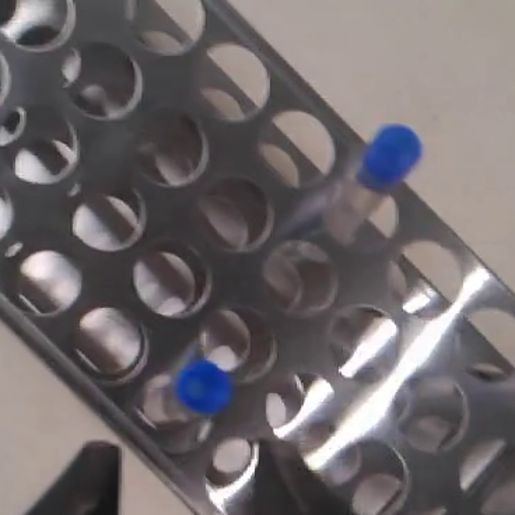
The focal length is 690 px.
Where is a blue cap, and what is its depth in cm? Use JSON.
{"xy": [205, 386], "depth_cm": 15.7}
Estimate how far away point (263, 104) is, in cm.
19.9
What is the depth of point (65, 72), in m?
0.196
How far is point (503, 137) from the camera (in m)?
0.297
